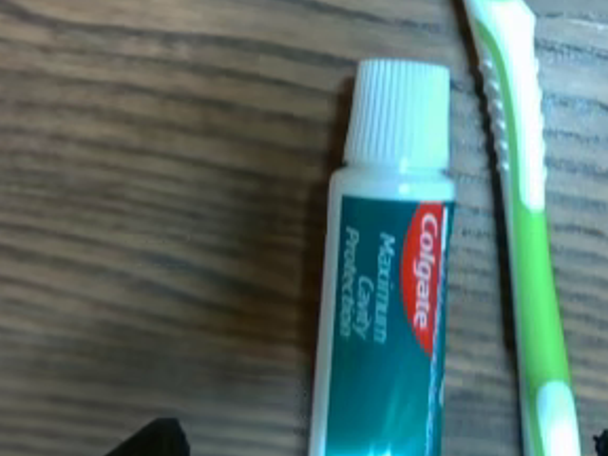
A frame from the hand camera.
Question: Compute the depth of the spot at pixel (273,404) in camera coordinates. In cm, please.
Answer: ~13.3 cm

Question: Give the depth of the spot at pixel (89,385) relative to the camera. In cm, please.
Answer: ~13.6 cm

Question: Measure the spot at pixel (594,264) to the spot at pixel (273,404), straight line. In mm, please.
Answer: ~66 mm

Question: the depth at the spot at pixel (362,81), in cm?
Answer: ~11.0 cm

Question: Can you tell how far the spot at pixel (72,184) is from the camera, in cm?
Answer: ~13.3 cm

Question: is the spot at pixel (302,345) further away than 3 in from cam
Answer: Yes

